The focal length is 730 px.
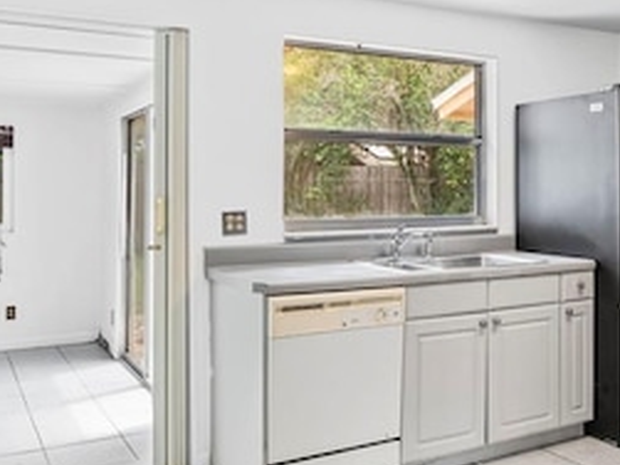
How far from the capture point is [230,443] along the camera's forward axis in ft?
10.4

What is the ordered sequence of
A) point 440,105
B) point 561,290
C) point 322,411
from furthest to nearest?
point 440,105 → point 561,290 → point 322,411

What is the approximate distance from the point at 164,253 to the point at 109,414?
1532 millimetres

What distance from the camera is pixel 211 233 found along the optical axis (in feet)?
11.1

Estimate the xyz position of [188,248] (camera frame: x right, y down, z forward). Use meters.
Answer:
(-0.54, 0.06, 3.33)

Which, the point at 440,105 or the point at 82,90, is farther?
the point at 82,90

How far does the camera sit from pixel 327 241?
12.1 feet

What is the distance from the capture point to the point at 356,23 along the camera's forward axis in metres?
3.70

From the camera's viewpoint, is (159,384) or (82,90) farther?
(82,90)

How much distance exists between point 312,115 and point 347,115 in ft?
0.72

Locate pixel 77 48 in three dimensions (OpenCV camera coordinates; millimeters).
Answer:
(-1301, -1049, 4165)

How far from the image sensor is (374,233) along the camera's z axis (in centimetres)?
385

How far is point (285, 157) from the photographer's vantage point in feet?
11.9

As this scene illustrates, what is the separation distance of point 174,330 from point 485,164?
6.60 ft

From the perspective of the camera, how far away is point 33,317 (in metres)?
6.27

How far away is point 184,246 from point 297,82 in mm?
1058

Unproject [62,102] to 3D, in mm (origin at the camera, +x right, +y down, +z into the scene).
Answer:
(-2054, -1102, 6216)

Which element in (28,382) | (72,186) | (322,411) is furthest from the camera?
(72,186)

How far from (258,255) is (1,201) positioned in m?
3.58

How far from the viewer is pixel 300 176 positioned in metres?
3.77

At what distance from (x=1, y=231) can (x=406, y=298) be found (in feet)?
13.9

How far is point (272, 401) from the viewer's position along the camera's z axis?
2871 mm

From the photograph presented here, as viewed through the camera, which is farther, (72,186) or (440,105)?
(72,186)
